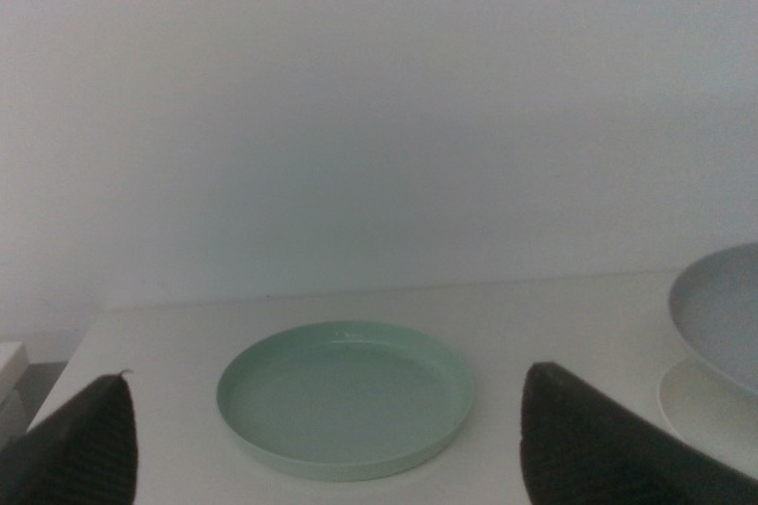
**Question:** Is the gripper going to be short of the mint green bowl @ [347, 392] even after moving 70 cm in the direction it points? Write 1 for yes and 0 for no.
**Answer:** 0

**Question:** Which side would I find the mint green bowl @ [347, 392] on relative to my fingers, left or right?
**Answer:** right

